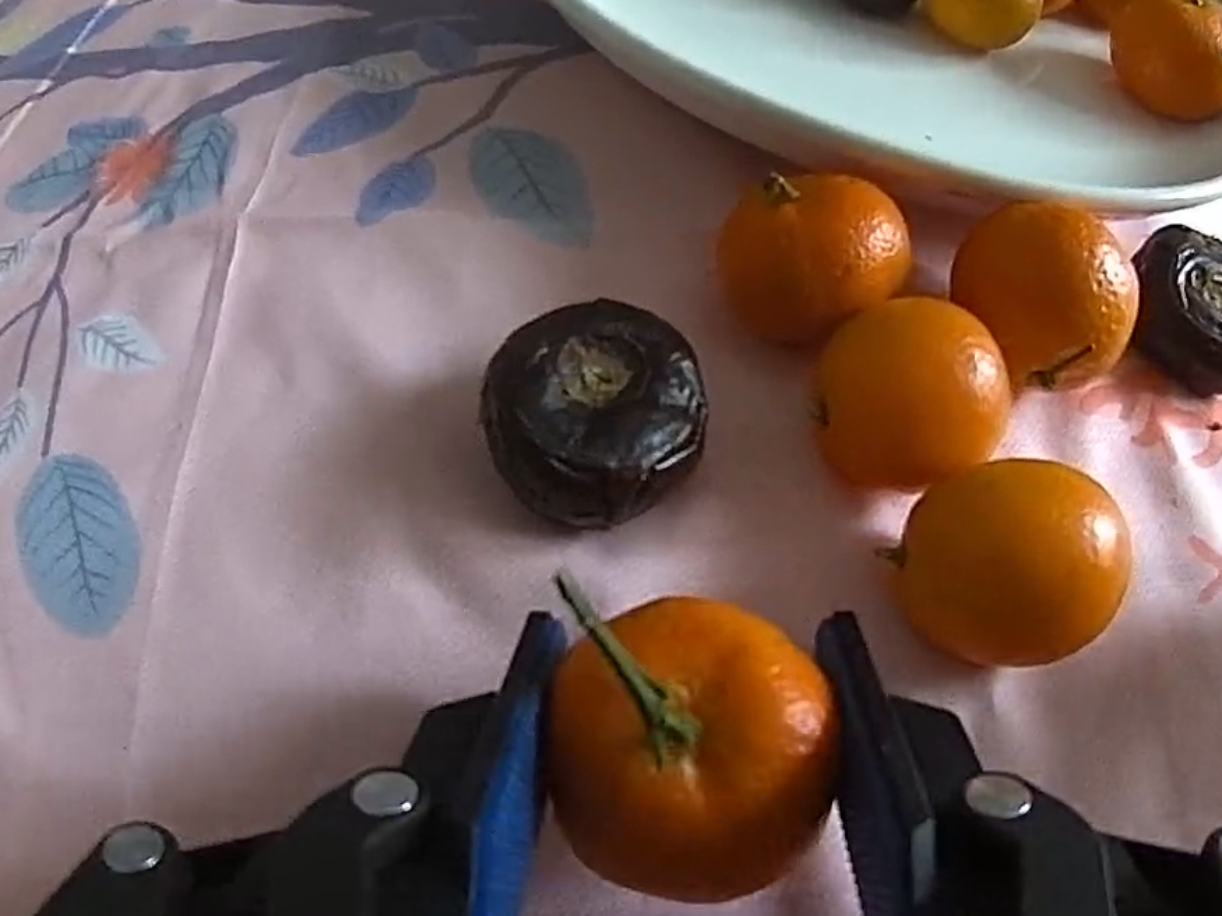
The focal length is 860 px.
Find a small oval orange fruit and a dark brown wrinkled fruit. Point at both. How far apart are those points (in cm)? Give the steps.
Small oval orange fruit: at (908, 388), depth: about 14.0 cm
Dark brown wrinkled fruit: at (590, 407), depth: about 14.0 cm
Difference across the image: about 5.3 cm
Depth difference = 14.0 - 14.0 = 0.0 cm
Distance = sqrt(difference across the image^2 + depth difference^2) = sqrt(5.3^2 + 0.0^2) = 5.3 cm
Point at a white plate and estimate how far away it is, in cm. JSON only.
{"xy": [729, 28], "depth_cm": 22.4}
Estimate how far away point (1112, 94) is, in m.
0.236
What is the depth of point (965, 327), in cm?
14.5
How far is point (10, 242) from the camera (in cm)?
16.8
